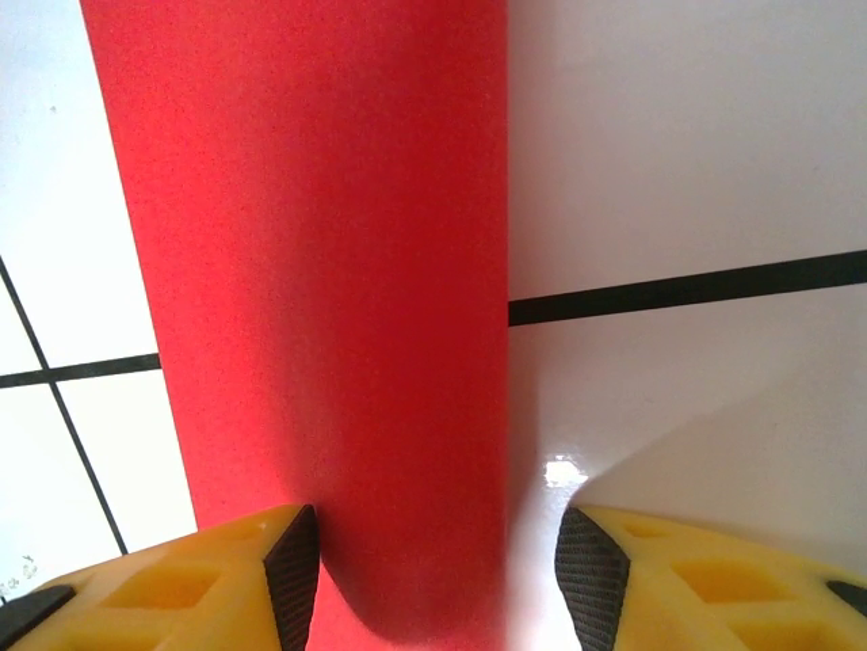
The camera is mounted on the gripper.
In the wrist camera view, aligning the jaws with the red sheet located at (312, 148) takes a move of 2.1 cm to the left and 6.0 cm up.
Looking down the gripper's axis, the fingertips are behind the red sheet by 2.1 cm.
